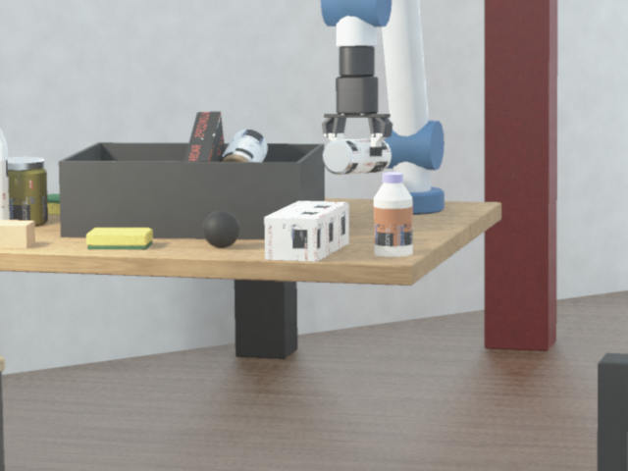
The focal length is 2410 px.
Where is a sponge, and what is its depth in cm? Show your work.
Pixel: (120, 238)
Edge pixels: (87, 239), (151, 239)
Span in the image = 151 - 87 = 64 px
Real span: about 9.6 cm
Distance from the camera = focal length * real span / span in the image = 2410 * 9.6 / 64 = 361.5 cm
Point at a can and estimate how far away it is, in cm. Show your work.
Pixel: (354, 157)
Edge pixels: (356, 140), (357, 173)
Span in the image = sqrt((357 - 356)^2 + (173 - 140)^2) = 33 px
Real span: about 5.1 cm
Distance from the camera = focal length * real span / span in the image = 2410 * 5.1 / 33 = 372.5 cm
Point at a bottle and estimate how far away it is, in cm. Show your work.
Pixel: (392, 218)
Edge pixels: (393, 173), (393, 256)
Span in the image = 256 - 173 = 83 px
Real span: about 12.3 cm
Distance from the camera = focal length * real span / span in the image = 2410 * 12.3 / 83 = 357.1 cm
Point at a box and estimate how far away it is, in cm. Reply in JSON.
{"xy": [306, 231], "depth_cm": 349.8}
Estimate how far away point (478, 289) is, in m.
7.780
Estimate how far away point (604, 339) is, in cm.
729.5
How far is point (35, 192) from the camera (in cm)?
386.4
